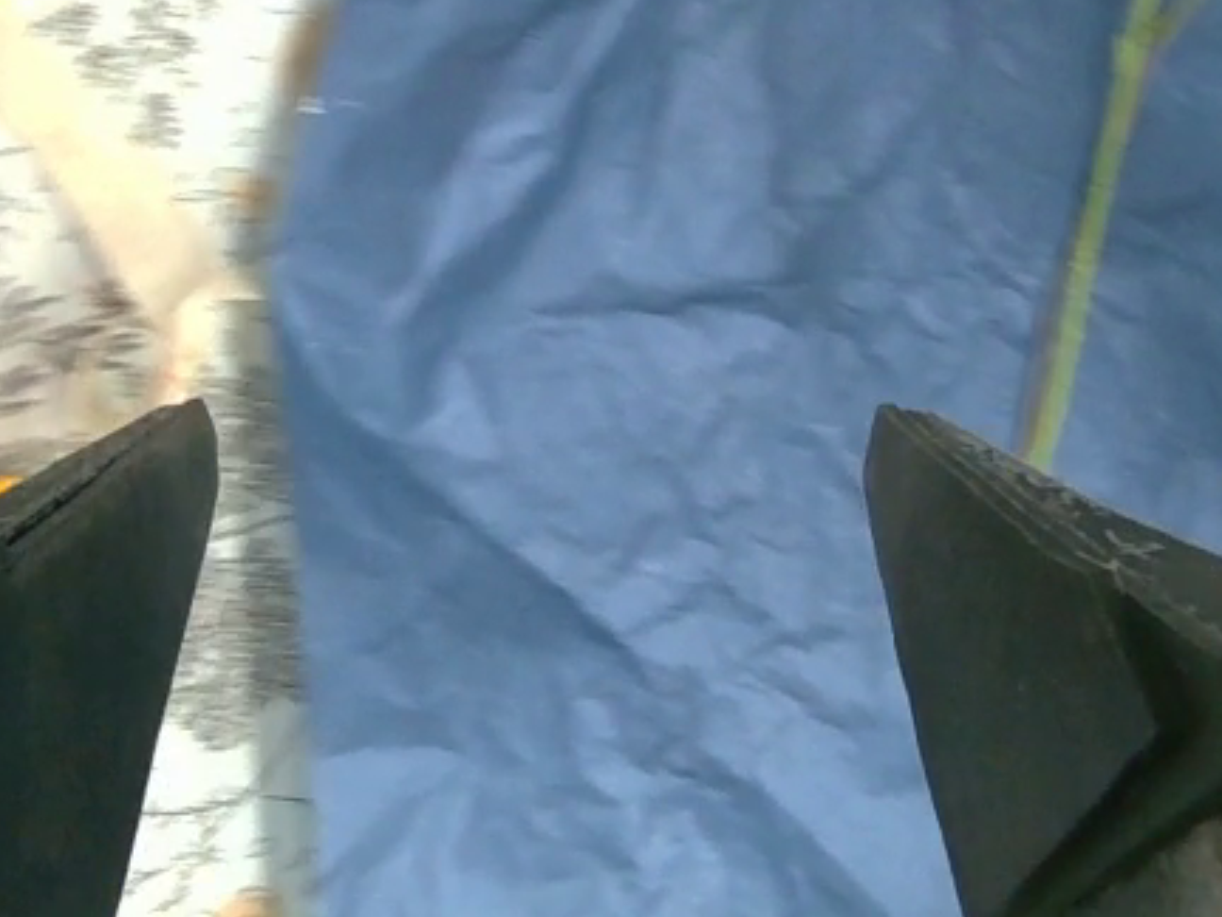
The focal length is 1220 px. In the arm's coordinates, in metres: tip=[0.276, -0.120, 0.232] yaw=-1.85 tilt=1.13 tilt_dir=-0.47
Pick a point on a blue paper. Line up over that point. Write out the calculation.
Blue paper: pixel (691, 145)
Going straight down, the gripper lands at: (263, 508)
Error right in the picture: about 0.132 m
Error up in the picture: about 0.121 m
Picture right, in the arm's axes = (cos(yaw), sin(yaw)) = (cos(-1.85), sin(-1.85)) = (-0.276, -0.961)
Picture up, in the arm's axes = (-sin(yaw), cos(yaw)) = (0.961, -0.276)
Move = error right * picture right + error up * picture up = 0.132 * (-0.276, -0.961) + 0.121 * (0.961, -0.276) = (0.080, -0.160) m
Target = tip + move = (0.276, -0.120) + (0.080, -0.160) = (0.356, -0.280) m
Distance to move = sqrt(0.080^2 + (-0.160)^2) = 0.179 m
Lined up to begin with (within 0.02 m)? 0.179 >= 0.02, so no
